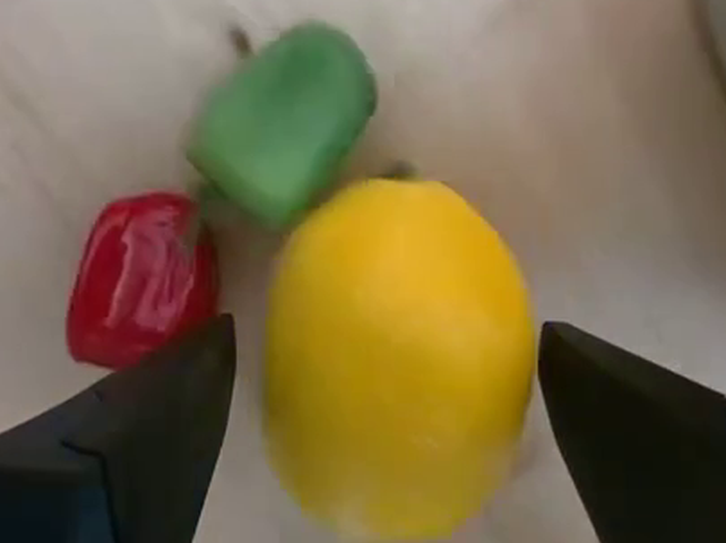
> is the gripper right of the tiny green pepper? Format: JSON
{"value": true}
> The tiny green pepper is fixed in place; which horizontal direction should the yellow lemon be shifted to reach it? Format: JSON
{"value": "left"}
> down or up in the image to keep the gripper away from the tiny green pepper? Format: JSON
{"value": "down"}
